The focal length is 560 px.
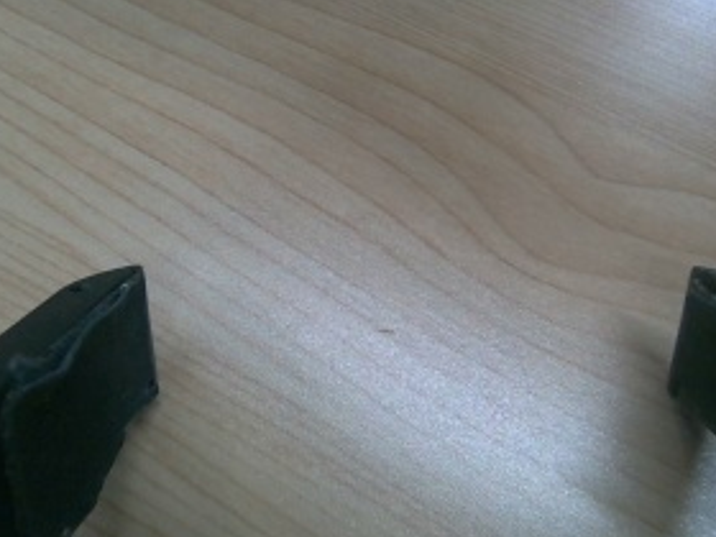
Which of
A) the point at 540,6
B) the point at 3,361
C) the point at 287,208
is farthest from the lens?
the point at 540,6

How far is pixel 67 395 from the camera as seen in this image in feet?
0.211

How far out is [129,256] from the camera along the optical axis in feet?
0.355

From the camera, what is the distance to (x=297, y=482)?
0.303ft

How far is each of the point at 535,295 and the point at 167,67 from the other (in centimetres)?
9.7

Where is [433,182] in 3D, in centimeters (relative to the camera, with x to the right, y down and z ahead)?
(1.6, -1.8, 11.7)

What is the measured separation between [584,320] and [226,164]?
0.258 feet

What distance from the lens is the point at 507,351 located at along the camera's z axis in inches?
4.02

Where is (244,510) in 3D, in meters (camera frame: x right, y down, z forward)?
(-0.018, 0.039, 0.090)

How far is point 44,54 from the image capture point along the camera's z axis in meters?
0.129

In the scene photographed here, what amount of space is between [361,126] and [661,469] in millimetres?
88

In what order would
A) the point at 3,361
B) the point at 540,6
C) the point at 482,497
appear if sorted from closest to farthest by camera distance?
the point at 3,361
the point at 482,497
the point at 540,6

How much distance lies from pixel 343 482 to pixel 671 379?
0.196 feet

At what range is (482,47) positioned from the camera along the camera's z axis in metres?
0.133

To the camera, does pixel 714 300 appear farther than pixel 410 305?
No

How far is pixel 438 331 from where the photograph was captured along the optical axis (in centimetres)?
10.3

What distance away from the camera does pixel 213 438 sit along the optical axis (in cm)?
9.5

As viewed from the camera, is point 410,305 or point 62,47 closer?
point 410,305

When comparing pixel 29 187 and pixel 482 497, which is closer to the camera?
pixel 482 497

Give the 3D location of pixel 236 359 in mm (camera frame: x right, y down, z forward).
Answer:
(-22, 16, 100)

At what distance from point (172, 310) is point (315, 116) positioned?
5.3 centimetres

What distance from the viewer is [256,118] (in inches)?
4.83

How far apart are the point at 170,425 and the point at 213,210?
0.042m
